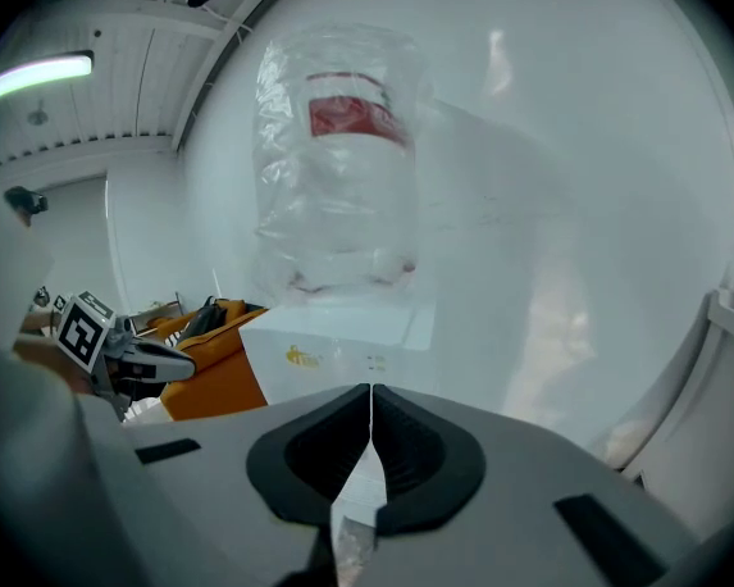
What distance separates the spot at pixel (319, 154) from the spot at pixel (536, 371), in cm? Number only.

65.3

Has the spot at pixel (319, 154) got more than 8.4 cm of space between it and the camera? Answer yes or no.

yes

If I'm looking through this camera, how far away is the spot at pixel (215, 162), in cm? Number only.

107.8

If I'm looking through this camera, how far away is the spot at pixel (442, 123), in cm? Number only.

35.6

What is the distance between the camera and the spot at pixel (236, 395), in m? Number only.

0.721

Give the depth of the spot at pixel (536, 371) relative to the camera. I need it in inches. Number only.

15.3

